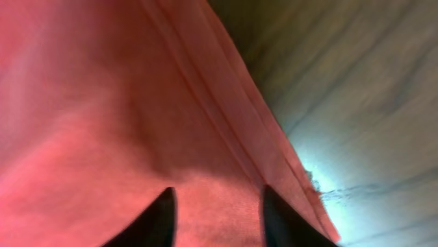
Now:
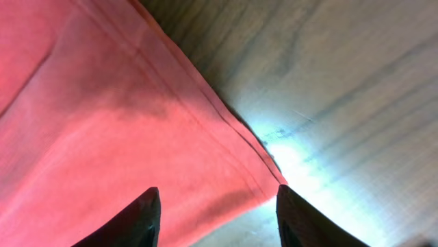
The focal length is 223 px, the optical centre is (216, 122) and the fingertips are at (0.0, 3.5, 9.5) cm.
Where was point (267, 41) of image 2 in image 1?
[374, 68]
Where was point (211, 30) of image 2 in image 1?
[298, 48]
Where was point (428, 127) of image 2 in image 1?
out of view
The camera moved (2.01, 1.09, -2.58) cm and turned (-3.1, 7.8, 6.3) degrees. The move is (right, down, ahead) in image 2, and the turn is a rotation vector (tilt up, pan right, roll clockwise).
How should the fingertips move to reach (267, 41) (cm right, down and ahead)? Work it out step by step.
In image 1: (374, 68)
Lens distortion: small
Corrected for the turn = (374, 68) rotated by (3.1, -7.8, -6.3) degrees = (327, 45)
Disparity in x = 327 - 267 = 60 px
Pixels from centre = 327 - 216 = 111 px
Depth = (focal length * move right - pixels from centre * move ahead) / disparity = (223 * 2.01 - 111 * (-2.58)) / 60 = (448.23 - (-286.38)) / 60 = 734.61 / 60 = 12.2 cm
Right of the camera = (x - centre x) * depth / focal length = (267 - 216) * 12.2 / 223 = 2.8 cm
Down from the camera = (y - centre y) * depth / focal length = (41 - 122) * 12.2 / 223 = -4.4 cm
From the fingertips = (right, down, depth) - fingertips = (2.8, -4.4, 12.2) - (0.0, 3.5, 9.5) = (2.8, -7.9, 2.7) cm
Would the fingertips close on that exact spot? no
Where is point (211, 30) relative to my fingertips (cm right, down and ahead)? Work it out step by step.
In image 1: (298, 48)
Lens distortion: small
Corrected for the turn = (298, 48) rotated by (3.1, -7.8, -6.3) degrees = (257, 31)
Disparity in x = 257 - 211 = 46 px
Pixels from centre = 257 - 216 = 41 px
Depth = (focal length * move right - pixels from centre * move ahead) / disparity = (223 * 2.01 - 41 * (-2.58)) / 46 = (448.23 - (-105.78)) / 46 = 554.01 / 46 = 12.0 cm
Right of the camera = (x - centre x) * depth / focal length = (211 - 216) * 12.0 / 223 = -0.3 cm
Down from the camera = (y - centre y) * depth / focal length = (30 - 122) * 12.0 / 223 = -5.0 cm
From the fingertips = (right, down, depth) - fingertips = (-0.3, -5.0, 12.0) - (0.0, 3.5, 9.5) = (-0.3, -8.5, 2.5) cm
Would the fingertips close on that exact spot? no
